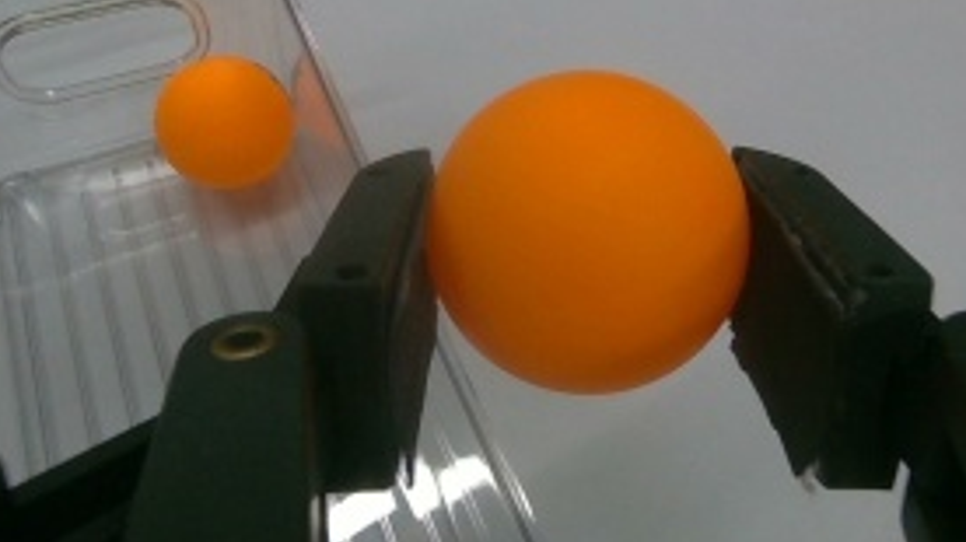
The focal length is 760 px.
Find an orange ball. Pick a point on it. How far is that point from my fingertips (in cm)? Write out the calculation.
Where the fingertips would meet: at (573, 215), depth ≈ 11.4 cm
Orange ball: at (586, 236), depth ≈ 7.0 cm
Ahead = object depth − fingertip depth = 7.0 − 11.4 = -4.4 cm
Right of the fingertips ≈ -0.2 cm
Down from the fingertips ≈ -0.1 cm
Total distance = √(ahead² + right² + down²) = √((-4.4)² + (-0.2)² + (-0.1)²) = 4.4 cm
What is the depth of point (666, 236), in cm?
7.1
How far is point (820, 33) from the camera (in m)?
0.32
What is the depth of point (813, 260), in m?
0.07
